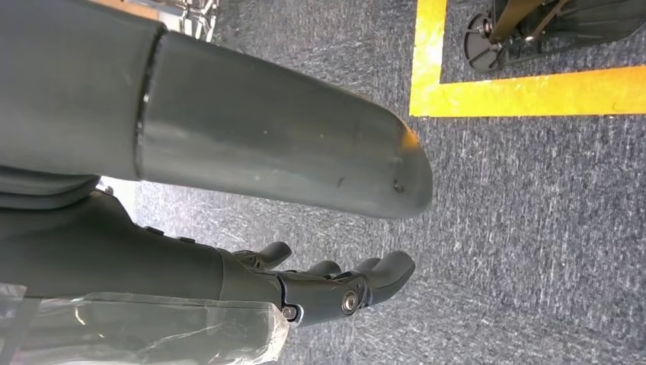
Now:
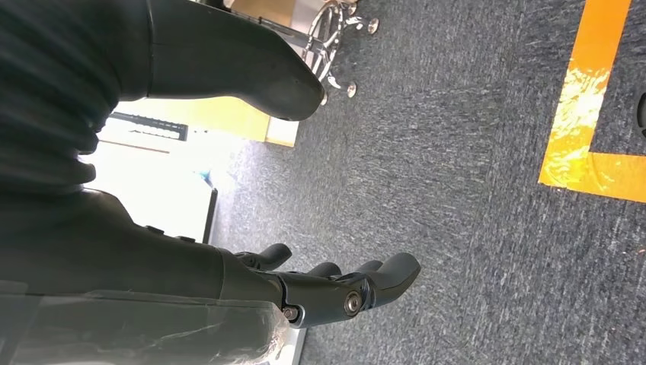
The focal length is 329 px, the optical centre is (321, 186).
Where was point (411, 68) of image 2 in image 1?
[292, 28]
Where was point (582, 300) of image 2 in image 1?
[450, 199]
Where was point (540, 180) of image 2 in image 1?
[410, 113]
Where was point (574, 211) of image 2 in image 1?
[436, 133]
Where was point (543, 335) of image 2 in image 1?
[429, 234]
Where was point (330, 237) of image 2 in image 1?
[247, 204]
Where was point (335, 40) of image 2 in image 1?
[213, 6]
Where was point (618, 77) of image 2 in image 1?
[450, 21]
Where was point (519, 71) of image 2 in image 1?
[381, 23]
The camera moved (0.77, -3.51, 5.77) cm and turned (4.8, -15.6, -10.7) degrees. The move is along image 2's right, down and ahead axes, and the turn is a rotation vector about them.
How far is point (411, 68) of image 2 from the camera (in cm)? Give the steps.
In image 1: (292, 28)
Lens distortion: small
With the camera's turn undone = (292, 28) rotated by (-4.8, 15.6, 10.7) degrees = (409, 63)
Parallax in y = 63 − 68 = -5 px, too small to triangulate
Estimated depth ≈ 91.0 cm
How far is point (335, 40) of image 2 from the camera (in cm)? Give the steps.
In image 1: (213, 6)
Lens distortion: small
With the camera's turn undone = (213, 6) rotated by (-4.8, 15.6, 10.7) degrees = (338, 38)
Parallax in x = 338 − 335 = 3 px, too small to triangulate
Estimated depth ≈ 128.3 cm
